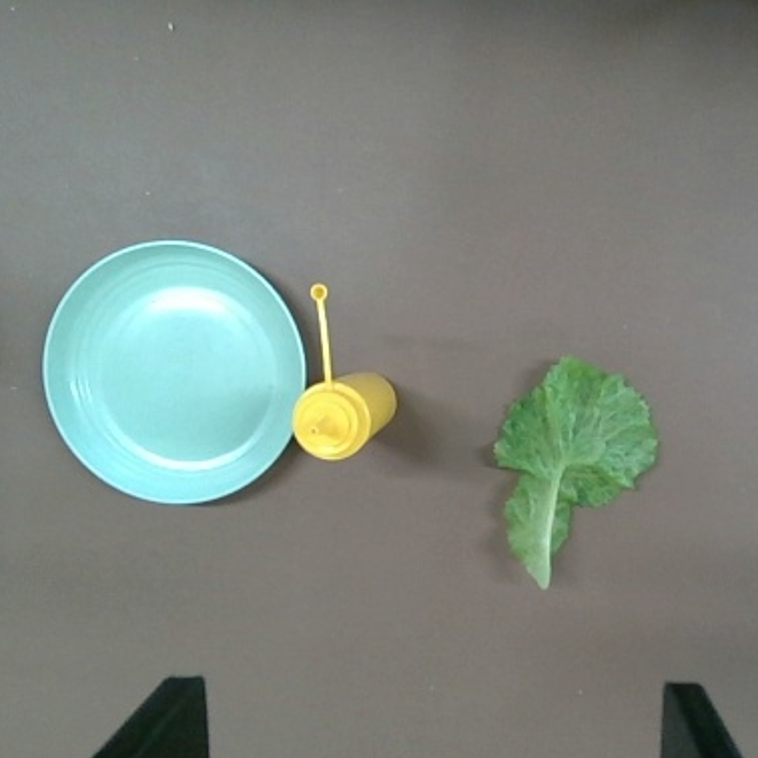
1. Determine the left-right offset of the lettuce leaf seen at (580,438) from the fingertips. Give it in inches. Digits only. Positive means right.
3.2
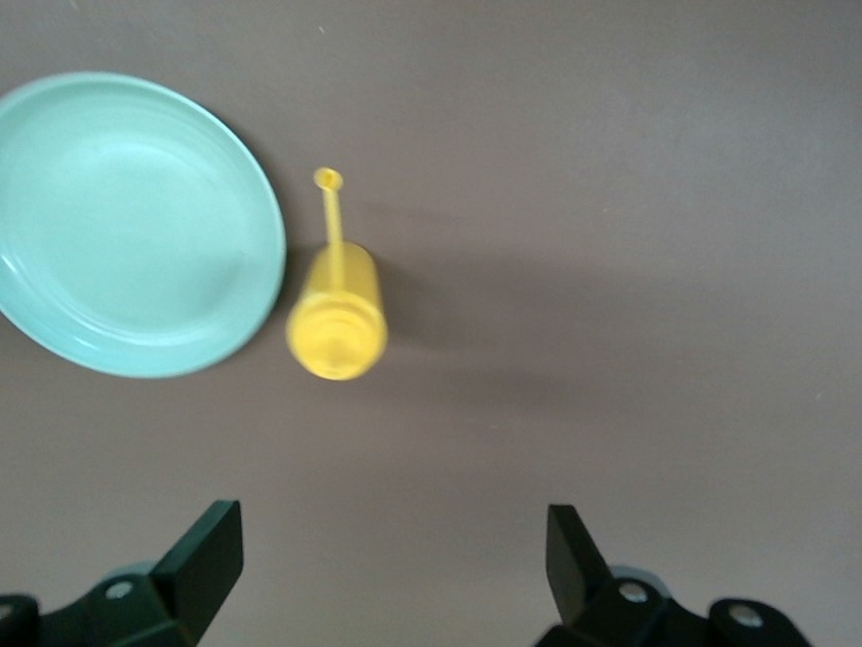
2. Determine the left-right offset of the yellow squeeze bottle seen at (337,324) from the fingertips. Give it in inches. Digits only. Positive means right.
-1.4
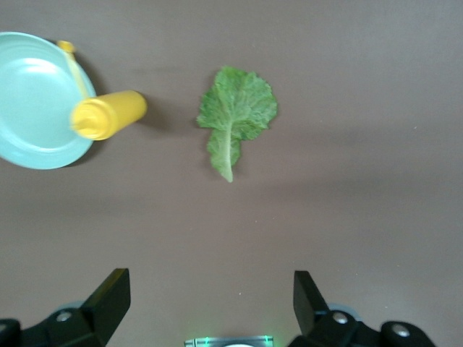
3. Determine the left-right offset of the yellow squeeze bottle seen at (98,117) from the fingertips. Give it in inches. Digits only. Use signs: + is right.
-5.2
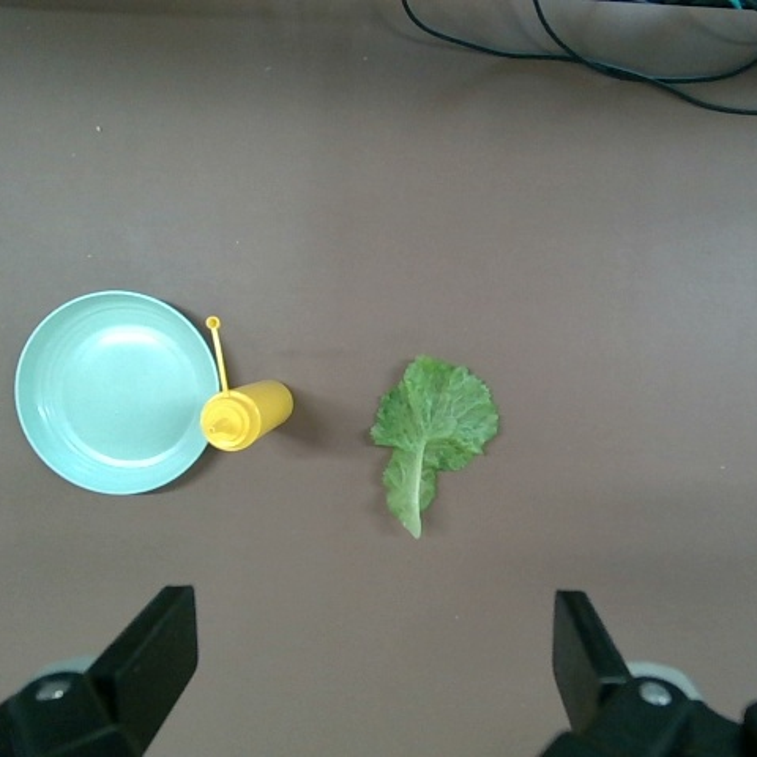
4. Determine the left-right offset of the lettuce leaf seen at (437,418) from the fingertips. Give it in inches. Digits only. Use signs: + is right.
1.2
